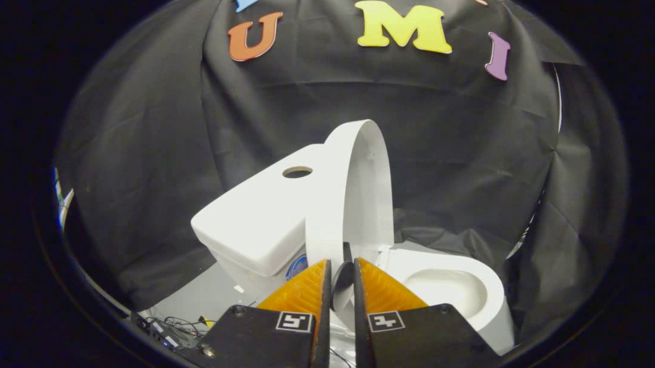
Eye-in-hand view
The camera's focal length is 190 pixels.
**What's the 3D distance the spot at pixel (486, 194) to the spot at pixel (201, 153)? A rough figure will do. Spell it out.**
one hundred fifty-nine centimetres

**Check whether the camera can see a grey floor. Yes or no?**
yes

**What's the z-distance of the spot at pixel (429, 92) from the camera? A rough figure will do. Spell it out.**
sixty-seven centimetres

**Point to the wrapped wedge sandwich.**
wrapped wedge sandwich not found

